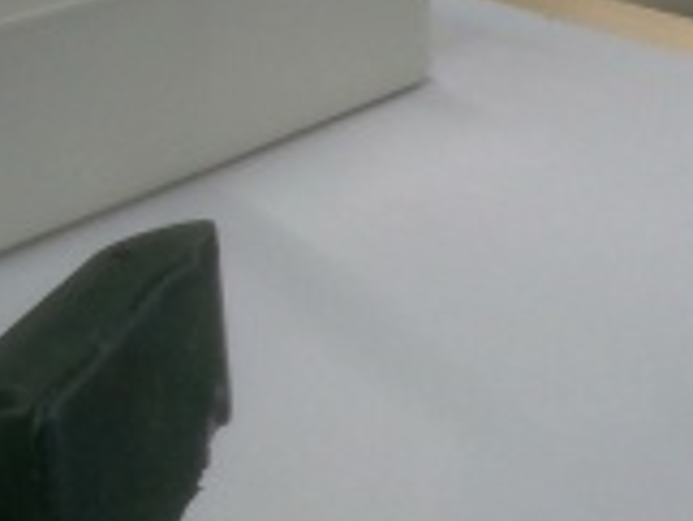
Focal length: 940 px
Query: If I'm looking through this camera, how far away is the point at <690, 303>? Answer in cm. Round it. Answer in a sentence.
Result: The point at <690, 303> sits 31 cm from the camera.
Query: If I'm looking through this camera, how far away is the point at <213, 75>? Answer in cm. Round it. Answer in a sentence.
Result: The point at <213, 75> sits 42 cm from the camera.
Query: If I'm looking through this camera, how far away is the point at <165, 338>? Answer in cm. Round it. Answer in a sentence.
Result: The point at <165, 338> sits 9 cm from the camera.
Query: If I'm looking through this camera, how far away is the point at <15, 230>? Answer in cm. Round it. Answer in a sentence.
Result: The point at <15, 230> sits 41 cm from the camera.
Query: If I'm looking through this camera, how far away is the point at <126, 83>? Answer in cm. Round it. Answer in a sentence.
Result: The point at <126, 83> sits 40 cm from the camera.
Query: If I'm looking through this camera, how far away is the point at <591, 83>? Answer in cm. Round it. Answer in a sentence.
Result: The point at <591, 83> sits 48 cm from the camera.
